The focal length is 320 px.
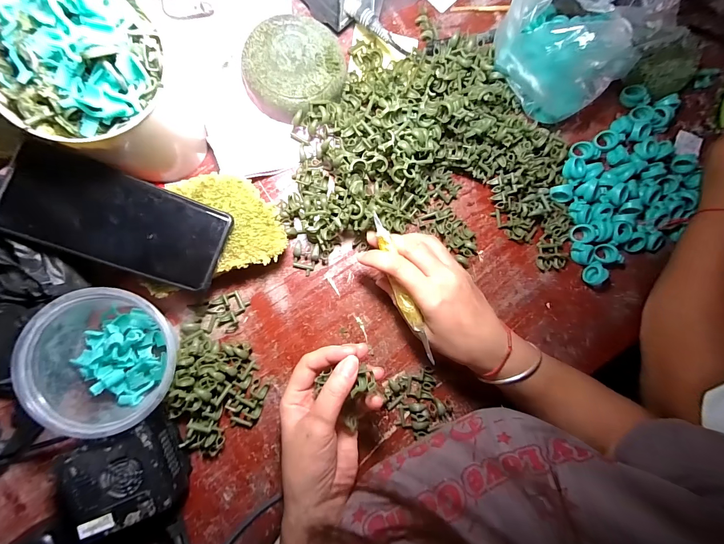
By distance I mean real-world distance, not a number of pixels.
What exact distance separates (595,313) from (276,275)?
376 millimetres

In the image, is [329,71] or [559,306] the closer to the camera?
[329,71]

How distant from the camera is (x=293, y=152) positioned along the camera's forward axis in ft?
1.169

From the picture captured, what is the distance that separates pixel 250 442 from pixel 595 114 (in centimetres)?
56.2

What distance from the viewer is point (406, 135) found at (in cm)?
32.4

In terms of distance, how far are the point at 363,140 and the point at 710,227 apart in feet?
1.208

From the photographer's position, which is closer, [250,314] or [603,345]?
[250,314]

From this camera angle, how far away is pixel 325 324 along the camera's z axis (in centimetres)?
34.4

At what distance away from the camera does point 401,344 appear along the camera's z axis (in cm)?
35.3

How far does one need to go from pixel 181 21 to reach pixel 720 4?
713mm

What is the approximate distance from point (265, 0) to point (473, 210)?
33.4cm

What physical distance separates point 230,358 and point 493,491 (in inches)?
9.76

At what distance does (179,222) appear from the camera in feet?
0.912

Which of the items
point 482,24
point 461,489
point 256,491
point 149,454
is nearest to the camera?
point 461,489

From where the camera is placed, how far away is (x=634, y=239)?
0.383m

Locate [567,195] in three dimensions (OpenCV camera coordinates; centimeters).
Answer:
(24.0, -8.9, 37.6)

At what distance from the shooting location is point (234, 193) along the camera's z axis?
31.0cm

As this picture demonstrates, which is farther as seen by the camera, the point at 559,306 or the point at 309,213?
the point at 559,306

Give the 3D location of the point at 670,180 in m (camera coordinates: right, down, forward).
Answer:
(0.387, -0.115, 0.403)

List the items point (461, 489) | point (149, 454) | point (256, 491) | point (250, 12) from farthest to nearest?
point (250, 12)
point (256, 491)
point (149, 454)
point (461, 489)

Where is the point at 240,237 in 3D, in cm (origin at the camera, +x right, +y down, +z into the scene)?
(-11.6, -3.3, 30.7)

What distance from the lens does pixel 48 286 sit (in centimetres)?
26.7

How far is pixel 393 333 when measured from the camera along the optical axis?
0.353 meters
